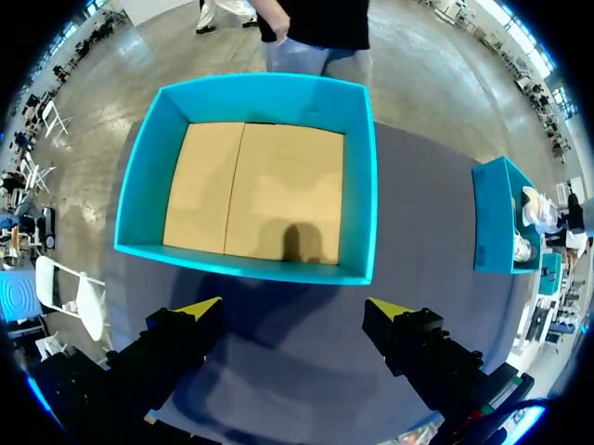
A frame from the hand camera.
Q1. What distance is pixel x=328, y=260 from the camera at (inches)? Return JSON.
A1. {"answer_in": 13.8}

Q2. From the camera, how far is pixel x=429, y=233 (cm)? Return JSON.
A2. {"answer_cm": 36.8}

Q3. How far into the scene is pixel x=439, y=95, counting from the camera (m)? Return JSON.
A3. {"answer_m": 1.328}

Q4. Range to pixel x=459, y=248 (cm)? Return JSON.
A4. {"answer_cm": 36.9}

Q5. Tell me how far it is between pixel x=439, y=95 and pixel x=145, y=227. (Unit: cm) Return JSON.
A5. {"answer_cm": 255.7}

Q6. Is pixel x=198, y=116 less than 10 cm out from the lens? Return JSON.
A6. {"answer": false}

